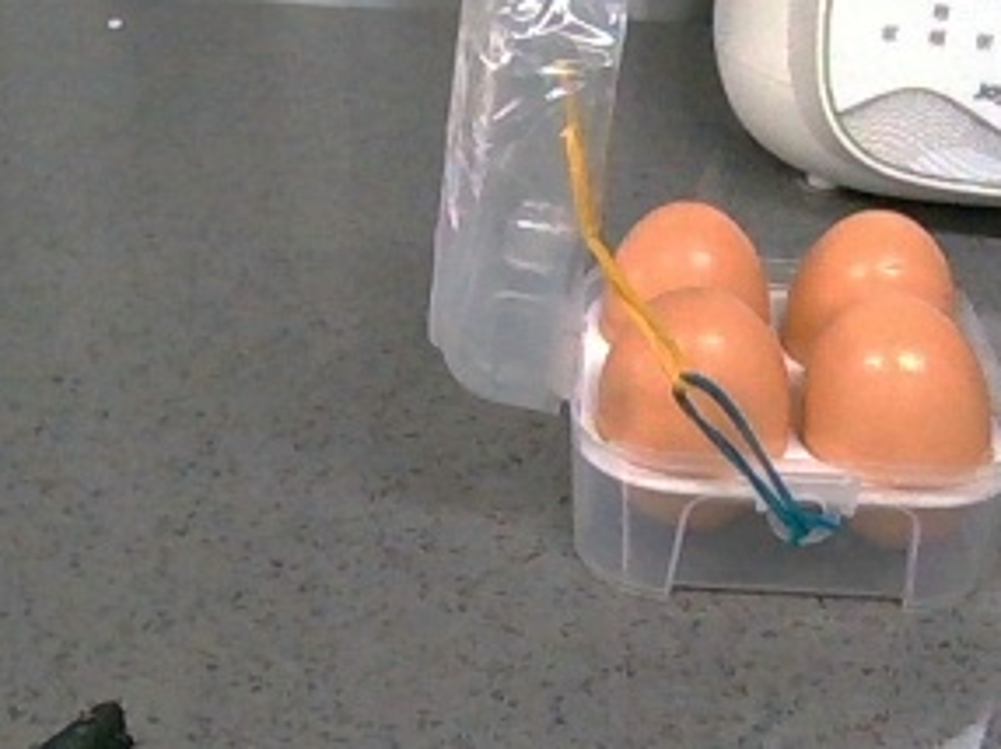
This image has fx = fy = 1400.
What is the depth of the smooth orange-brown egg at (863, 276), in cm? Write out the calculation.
Real span ≈ 3.8 cm
Endpoints: (787, 302), (940, 252)
Span in the image = √((940 - 787)² + (302 - 252)²) = 161 px
Depth = focal length × real span / span in the image = 1400 × 3.8 / 161 = 33.0 cm
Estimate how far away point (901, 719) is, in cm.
28.2
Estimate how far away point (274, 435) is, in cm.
36.2
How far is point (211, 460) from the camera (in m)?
0.35
